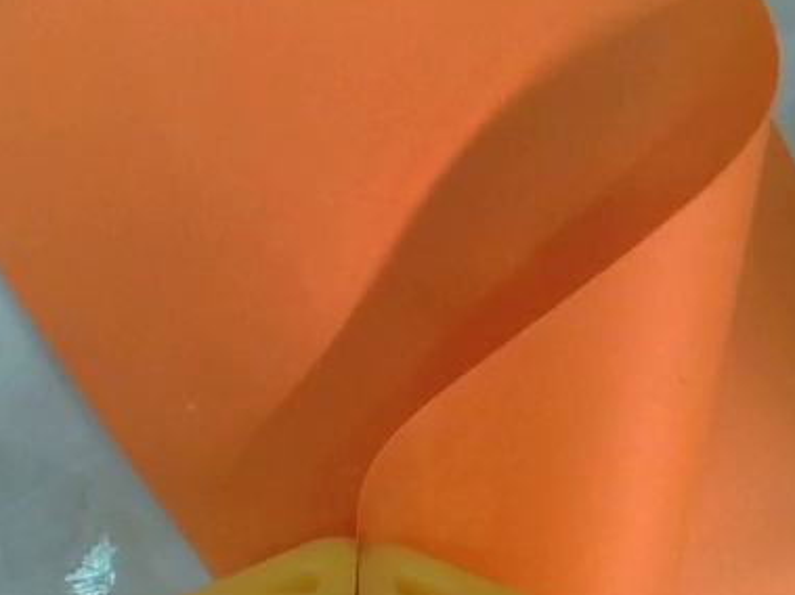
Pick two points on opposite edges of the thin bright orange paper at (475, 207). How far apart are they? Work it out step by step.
Real size ≈ 10.0 cm
Endpoints: (120, 443), (764, 17)
Size in pixels = sqrt((764 - 120)^2 + (443 - 17)^2) = 772 px
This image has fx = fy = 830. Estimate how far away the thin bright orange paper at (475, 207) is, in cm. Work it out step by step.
Depth = focal length * real size / size in pixels = 830 * 10.0 / 772 = 10.8 cm
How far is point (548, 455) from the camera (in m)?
0.108
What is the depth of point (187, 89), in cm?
10.3
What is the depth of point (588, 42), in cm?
10.6
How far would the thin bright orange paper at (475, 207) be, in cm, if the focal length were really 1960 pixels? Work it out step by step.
Depth = focal length * real size / size in pixels = 1960 * 10.0 / 772 = 25.4 cm
